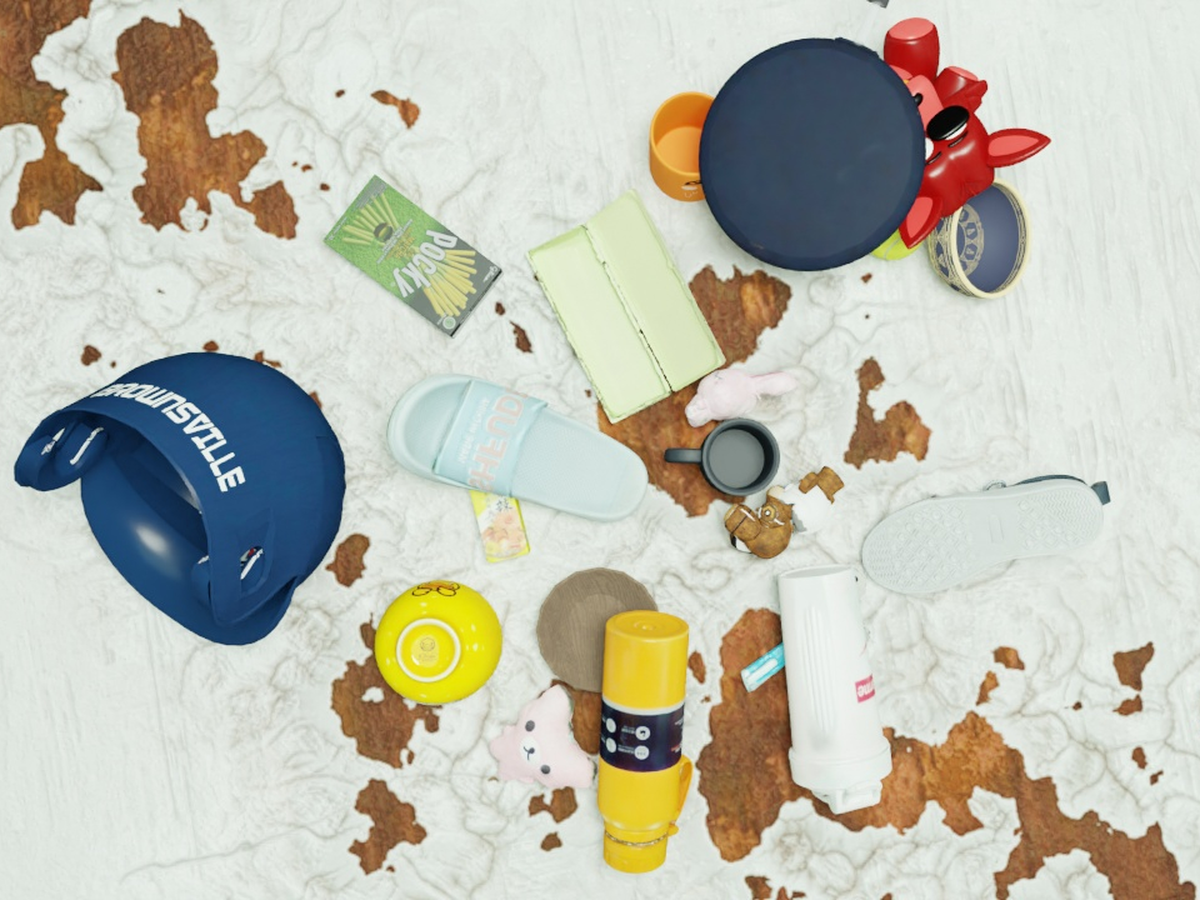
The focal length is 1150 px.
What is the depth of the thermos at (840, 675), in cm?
106.4
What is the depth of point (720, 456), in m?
1.04
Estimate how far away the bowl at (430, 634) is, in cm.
106.1
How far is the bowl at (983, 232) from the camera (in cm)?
110.2
